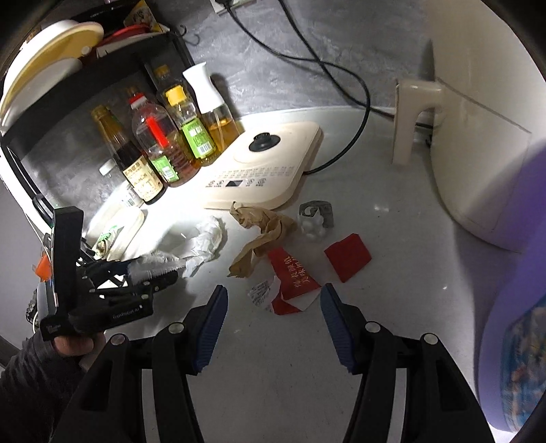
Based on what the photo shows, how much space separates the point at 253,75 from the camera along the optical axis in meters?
0.321

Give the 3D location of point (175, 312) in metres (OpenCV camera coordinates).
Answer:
(-0.111, 0.090, 0.207)

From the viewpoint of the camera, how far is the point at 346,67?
249mm

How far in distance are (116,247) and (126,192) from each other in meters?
0.139

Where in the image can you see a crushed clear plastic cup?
(314,222)

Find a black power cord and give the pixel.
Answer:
(341,85)

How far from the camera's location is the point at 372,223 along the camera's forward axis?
206mm

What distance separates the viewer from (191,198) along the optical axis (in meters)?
0.350

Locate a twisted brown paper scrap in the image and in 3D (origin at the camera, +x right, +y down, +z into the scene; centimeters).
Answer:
[262, 232], at (-1.1, -0.1, 21.8)

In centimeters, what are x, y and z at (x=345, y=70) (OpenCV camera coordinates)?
(10.5, -23.7, 22.3)

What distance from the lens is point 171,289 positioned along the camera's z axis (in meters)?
0.231

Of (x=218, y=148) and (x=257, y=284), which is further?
(x=218, y=148)

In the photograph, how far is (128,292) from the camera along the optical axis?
15.9 cm

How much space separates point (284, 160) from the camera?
11.08 inches

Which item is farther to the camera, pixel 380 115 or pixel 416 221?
pixel 380 115

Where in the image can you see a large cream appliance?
(478, 153)

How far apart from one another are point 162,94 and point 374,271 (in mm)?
468

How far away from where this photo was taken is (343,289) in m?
0.173

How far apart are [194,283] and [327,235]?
6.22 inches

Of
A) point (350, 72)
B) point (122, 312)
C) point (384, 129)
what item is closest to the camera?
point (122, 312)

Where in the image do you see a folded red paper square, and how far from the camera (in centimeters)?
(347,256), 17.5 centimeters

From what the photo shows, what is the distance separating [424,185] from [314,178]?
153 mm
